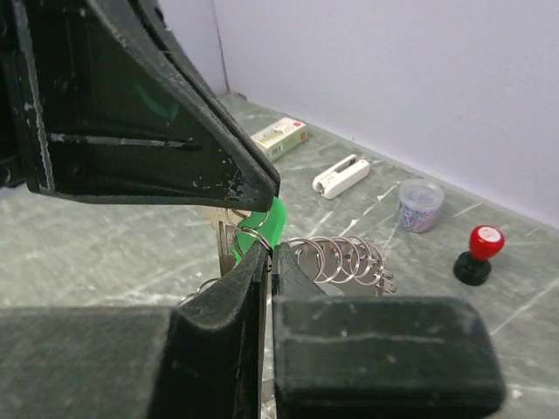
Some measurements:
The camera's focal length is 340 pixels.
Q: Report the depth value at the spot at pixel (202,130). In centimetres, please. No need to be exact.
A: 12 centimetres.
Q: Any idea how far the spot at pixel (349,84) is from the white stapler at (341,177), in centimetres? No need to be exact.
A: 20 centimetres.
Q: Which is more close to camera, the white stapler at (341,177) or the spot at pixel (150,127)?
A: The spot at pixel (150,127).
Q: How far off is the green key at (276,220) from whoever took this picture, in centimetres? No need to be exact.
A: 15 centimetres.
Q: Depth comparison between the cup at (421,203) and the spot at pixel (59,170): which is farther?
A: The cup at (421,203).
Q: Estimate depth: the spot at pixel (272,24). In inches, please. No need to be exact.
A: 27 inches.
